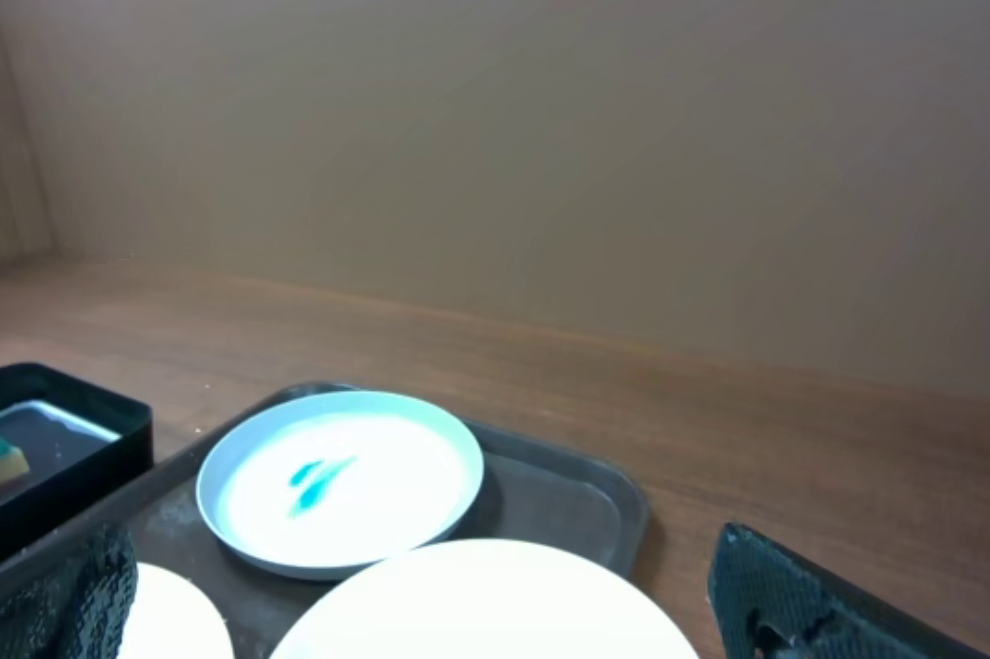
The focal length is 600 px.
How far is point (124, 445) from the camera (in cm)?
40.7
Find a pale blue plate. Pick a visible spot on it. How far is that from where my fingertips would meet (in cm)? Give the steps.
Where the fingertips would meet: pixel (421, 550), depth ≈ 9.5 cm
Pale blue plate: pixel (340, 484), depth ≈ 40.7 cm
Ahead = object depth - fingertip depth = 40.7 - 9.5 = 31.2 cm
Right of the fingertips ≈ -5.6 cm
Down from the fingertips ≈ 7.0 cm
Straight-line distance = √(ahead² + right² + down²) = √(31.2² + (-5.6)² + 7.0²) = 32.5 cm
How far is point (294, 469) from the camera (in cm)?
42.2
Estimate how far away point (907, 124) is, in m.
0.45
